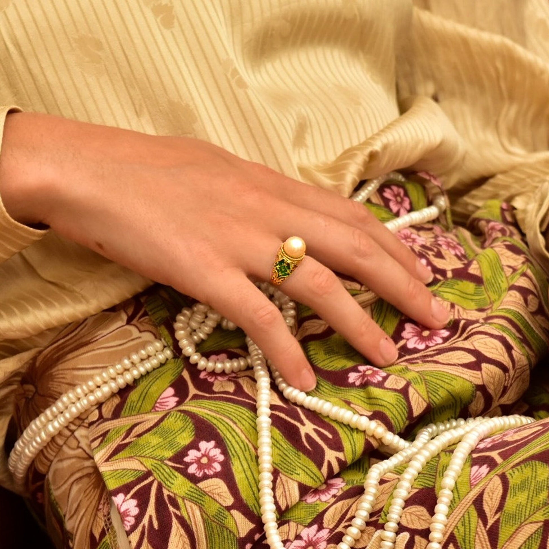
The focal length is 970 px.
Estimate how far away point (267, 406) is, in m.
0.448
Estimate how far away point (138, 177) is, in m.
0.466
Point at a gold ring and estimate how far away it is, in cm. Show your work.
Position in the image: (287, 259)
Opposite edges: (274, 284), (299, 237)
Size in the image = sqrt((299 - 274)**2 + (284 - 237)**2) = 53 px
Actual size ~ 2.5 cm
Distance = focal length * actual size / size in the image = 970 * 2.5 / 53 = 45.8 cm
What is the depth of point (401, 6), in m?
0.621
